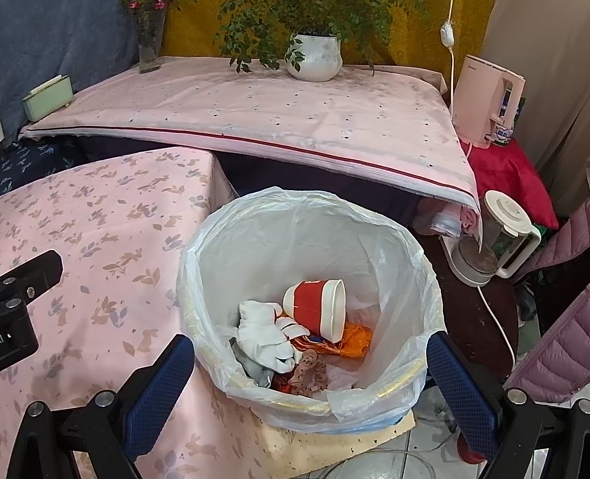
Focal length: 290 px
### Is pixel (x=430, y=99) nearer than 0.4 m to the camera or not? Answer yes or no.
No

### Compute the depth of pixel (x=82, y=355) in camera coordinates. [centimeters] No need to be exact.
20 cm

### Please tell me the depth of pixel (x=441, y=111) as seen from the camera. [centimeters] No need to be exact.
62 cm

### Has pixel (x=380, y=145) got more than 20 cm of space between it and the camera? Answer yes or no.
Yes

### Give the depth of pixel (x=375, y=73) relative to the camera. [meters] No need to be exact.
0.84 m

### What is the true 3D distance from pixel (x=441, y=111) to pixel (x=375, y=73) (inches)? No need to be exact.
13 in

